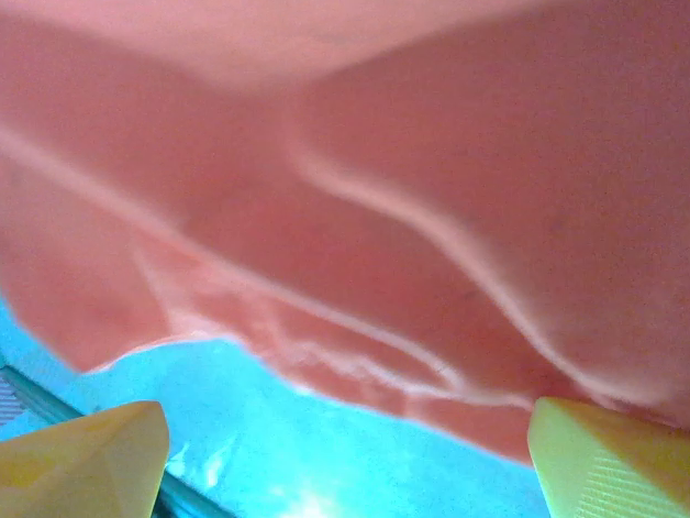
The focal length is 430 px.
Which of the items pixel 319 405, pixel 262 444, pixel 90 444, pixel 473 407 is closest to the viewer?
pixel 90 444

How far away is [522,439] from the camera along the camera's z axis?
0.375 ft

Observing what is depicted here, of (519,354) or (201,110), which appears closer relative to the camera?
(519,354)

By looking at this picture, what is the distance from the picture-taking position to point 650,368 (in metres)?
0.09

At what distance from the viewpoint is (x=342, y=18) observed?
9.6 cm

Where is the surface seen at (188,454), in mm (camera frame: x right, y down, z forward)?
(-111, 138, 302)

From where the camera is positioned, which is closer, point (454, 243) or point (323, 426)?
point (454, 243)

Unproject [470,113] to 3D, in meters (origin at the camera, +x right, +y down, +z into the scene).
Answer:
(0.026, -0.030, 0.089)

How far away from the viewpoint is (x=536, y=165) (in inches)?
3.40

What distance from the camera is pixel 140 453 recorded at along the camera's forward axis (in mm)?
82

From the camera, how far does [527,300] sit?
0.10m

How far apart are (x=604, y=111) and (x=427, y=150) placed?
34 millimetres

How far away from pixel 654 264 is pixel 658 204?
0.041ft

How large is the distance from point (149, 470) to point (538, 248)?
0.09 meters

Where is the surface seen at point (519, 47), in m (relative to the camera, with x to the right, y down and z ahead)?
(0.032, -0.039, 0.080)

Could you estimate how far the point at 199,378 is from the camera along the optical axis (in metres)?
0.23

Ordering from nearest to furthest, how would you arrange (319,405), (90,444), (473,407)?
(90,444) < (473,407) < (319,405)

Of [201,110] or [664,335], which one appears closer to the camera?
[664,335]

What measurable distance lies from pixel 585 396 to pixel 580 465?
0.03 meters

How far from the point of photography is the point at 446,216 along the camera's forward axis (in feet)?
0.32

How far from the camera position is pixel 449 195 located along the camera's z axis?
9.6 centimetres

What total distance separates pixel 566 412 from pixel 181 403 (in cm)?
24.1
